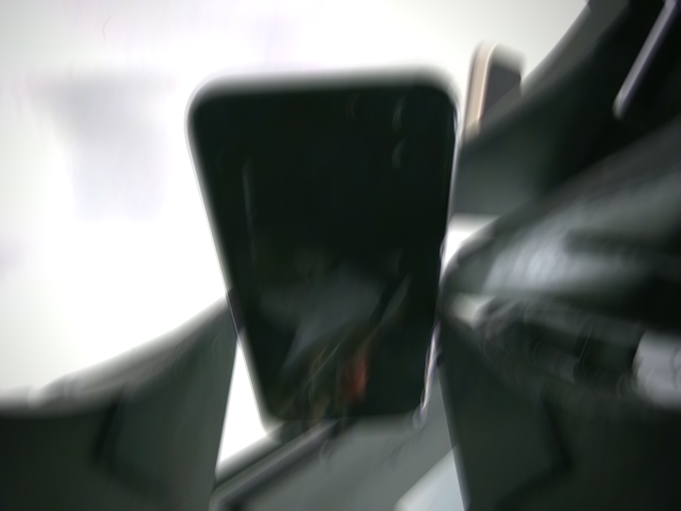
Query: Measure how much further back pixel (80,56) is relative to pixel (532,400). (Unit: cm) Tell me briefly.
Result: Close to 8.7 cm.
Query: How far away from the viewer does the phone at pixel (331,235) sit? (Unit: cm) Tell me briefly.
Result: Looks like 12.1 cm.
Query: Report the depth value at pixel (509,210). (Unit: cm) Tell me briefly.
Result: 16.3 cm or so.
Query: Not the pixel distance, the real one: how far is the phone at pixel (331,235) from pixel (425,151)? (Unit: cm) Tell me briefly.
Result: Just about 3.5 cm.
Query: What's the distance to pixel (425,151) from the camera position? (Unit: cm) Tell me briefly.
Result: Depth: 10.8 cm.
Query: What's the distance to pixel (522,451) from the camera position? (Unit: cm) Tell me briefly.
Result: Roughly 7.9 cm from the viewpoint.
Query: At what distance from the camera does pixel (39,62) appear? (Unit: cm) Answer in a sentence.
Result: The camera is 15.3 cm from pixel (39,62).
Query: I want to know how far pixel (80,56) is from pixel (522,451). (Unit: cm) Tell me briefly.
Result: Straight line: 19.7 cm.
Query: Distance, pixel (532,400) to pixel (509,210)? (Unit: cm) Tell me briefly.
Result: Just about 10.4 cm.
